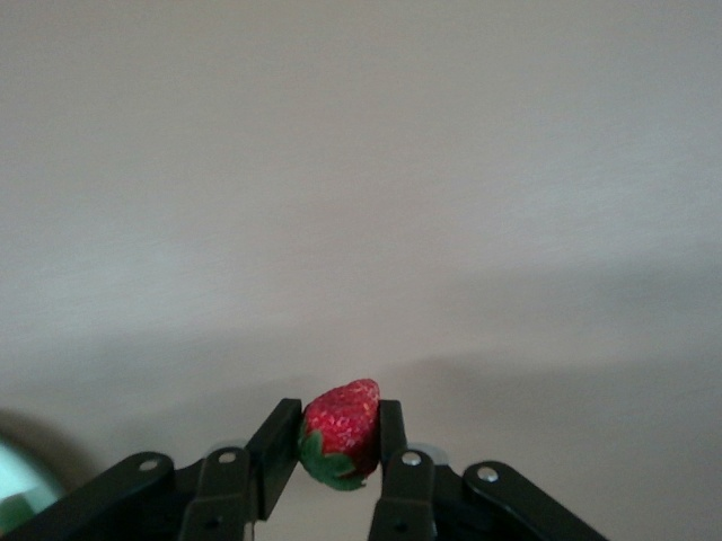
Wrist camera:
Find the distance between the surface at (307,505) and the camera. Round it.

Looks like 24 centimeters.

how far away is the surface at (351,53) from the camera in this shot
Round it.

It's roughly 25 centimeters from the lens.

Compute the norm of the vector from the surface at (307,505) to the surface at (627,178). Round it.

About 25 centimeters, straight-line.

